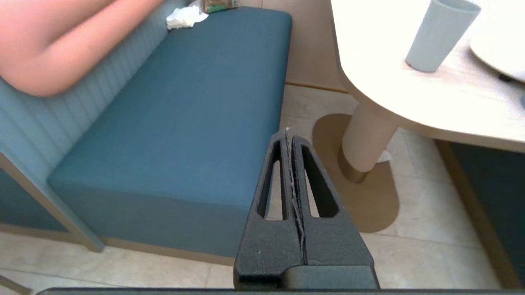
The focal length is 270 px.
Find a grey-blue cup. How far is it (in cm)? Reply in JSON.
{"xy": [451, 14], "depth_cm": 40.5}
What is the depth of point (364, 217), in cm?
110.0
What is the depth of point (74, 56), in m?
0.523
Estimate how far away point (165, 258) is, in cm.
89.9
